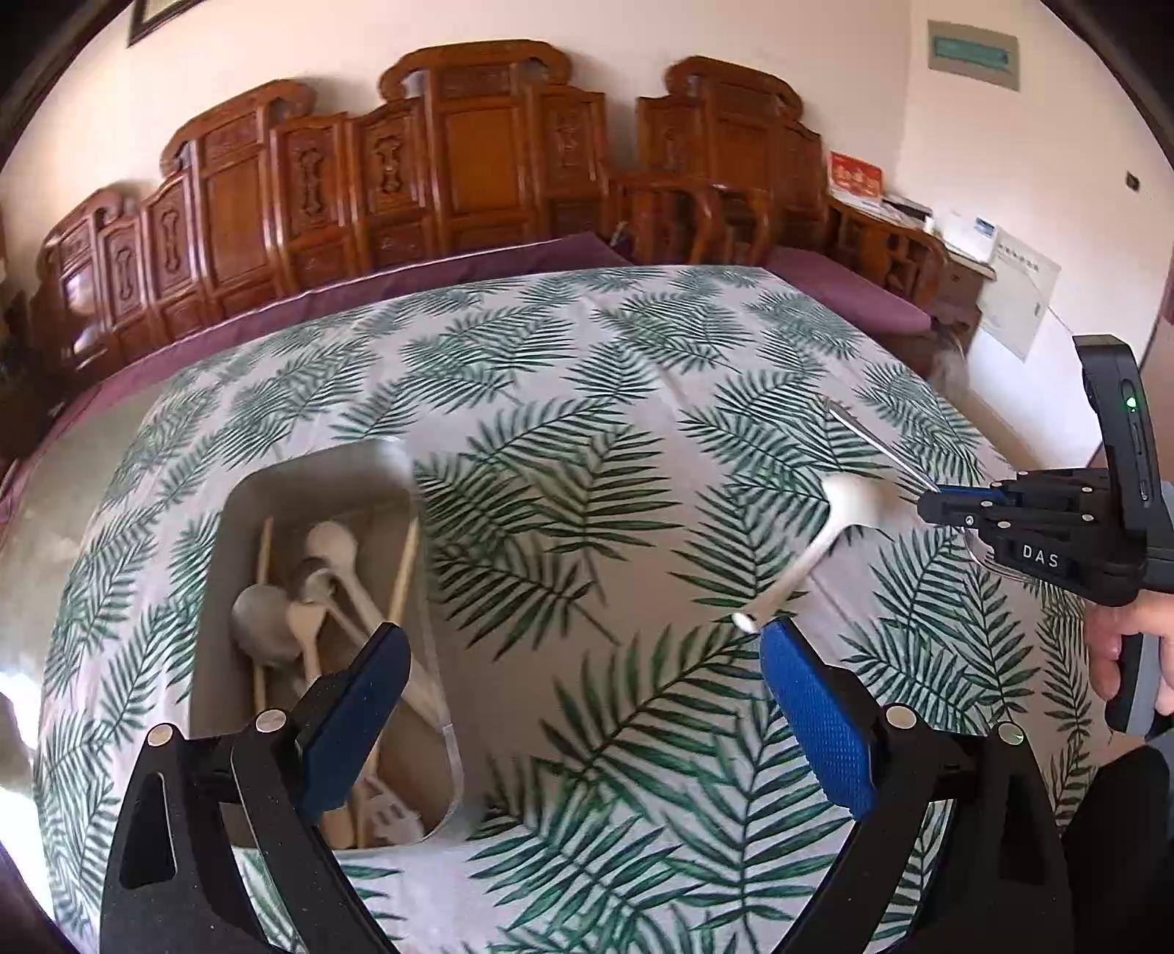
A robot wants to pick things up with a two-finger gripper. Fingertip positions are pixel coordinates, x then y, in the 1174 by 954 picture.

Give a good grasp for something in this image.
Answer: [[434, 789], [506, 821]]

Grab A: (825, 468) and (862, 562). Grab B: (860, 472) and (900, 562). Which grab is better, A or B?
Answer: A

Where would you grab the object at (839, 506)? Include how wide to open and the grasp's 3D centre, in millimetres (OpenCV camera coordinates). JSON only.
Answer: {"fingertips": [[809, 481], [862, 546]], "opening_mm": 62, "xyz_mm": [166, 8, 269]}

